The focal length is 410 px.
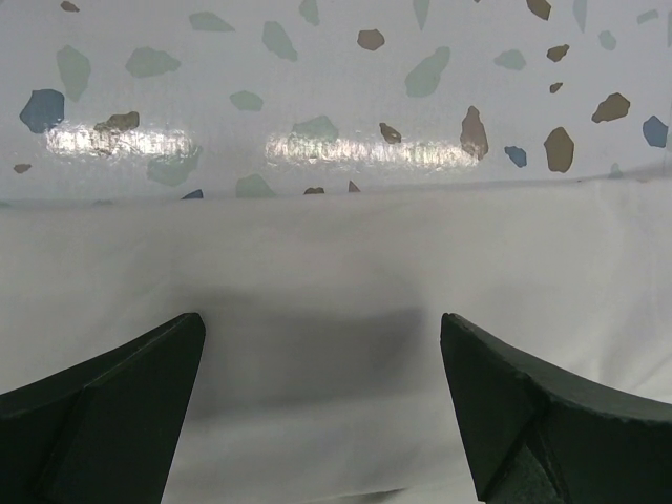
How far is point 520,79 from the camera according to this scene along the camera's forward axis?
0.166 metres

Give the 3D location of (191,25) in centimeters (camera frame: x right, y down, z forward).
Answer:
(-5.3, -8.0, 14.1)

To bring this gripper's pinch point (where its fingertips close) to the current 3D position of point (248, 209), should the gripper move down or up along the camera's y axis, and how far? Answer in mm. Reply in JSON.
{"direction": "up", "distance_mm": 41}

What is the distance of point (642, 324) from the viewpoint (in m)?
0.190

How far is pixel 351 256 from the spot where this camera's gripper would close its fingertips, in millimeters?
30

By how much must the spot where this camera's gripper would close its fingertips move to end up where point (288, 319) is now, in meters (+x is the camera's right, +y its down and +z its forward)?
(-0.013, 0.001, 0.013)

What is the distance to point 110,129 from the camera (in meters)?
0.140

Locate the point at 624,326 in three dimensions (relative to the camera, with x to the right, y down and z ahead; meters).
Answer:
(0.131, 0.033, 0.188)

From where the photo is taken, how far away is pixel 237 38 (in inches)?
5.67

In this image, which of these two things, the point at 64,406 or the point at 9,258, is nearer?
the point at 64,406

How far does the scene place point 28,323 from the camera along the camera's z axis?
14.4 cm

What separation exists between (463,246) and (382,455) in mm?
97

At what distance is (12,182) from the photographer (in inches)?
5.38

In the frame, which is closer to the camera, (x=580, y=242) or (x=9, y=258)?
(x=9, y=258)

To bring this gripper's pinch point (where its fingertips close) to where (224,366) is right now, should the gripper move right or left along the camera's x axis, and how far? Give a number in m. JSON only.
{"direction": "left", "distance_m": 0.038}

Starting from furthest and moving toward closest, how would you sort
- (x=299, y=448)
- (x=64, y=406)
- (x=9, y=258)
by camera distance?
(x=299, y=448) → (x=9, y=258) → (x=64, y=406)

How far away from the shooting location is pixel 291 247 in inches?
6.18

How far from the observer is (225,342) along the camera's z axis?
0.517ft

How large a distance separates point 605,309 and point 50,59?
241 millimetres

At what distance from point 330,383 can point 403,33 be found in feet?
0.462

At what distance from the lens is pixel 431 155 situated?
6.43 inches

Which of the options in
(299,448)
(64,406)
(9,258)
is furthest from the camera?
(299,448)

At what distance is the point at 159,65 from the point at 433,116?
0.102 metres

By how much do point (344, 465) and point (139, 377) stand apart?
0.108 metres

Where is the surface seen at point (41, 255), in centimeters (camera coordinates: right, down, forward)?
(-10.5, 0.0, 14.1)

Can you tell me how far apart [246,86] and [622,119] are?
0.160 m

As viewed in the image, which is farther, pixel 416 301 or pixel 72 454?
pixel 416 301
